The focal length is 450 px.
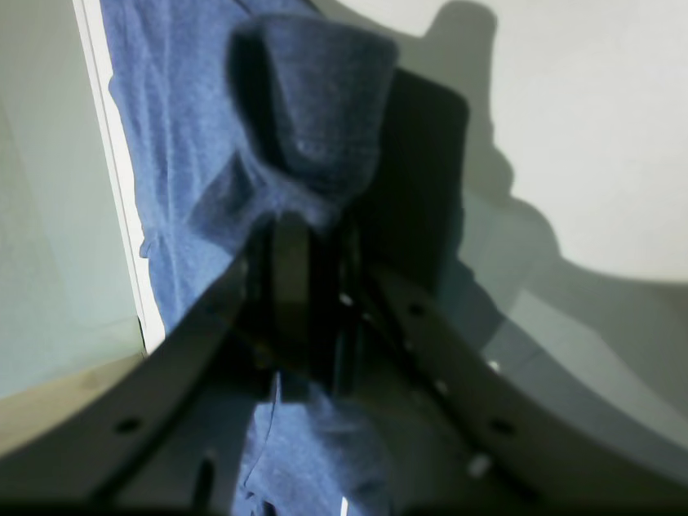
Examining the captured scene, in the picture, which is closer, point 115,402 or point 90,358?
point 115,402

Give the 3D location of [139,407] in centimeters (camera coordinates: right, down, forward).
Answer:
(-2.8, 2.1, 6.1)

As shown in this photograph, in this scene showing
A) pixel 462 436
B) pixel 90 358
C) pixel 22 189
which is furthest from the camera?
pixel 90 358

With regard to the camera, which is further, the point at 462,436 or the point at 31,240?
the point at 31,240

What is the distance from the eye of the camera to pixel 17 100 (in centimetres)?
48.9

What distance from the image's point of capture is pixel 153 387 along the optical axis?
6.6cm

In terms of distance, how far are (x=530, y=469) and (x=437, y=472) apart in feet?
0.056

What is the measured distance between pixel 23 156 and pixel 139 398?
1.953 feet

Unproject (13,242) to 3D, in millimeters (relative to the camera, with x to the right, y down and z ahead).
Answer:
(-433, -19, 579)

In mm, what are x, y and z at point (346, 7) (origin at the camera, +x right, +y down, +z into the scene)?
(1, -70, 127)

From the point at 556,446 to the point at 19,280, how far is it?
0.735m

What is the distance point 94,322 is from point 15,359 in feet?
0.427

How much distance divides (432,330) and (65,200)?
0.628 meters

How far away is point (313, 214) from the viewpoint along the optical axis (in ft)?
0.342

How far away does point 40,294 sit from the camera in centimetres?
64.3

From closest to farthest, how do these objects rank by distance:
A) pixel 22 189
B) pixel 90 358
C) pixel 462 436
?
pixel 462 436 → pixel 22 189 → pixel 90 358

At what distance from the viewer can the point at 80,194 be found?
579 mm

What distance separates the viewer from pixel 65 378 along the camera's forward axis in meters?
0.758

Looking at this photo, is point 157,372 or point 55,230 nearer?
point 157,372

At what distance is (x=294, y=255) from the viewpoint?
9.8cm

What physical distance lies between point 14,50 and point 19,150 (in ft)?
0.371

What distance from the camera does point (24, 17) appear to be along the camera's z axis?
0.450 meters

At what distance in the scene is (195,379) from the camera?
0.068 meters
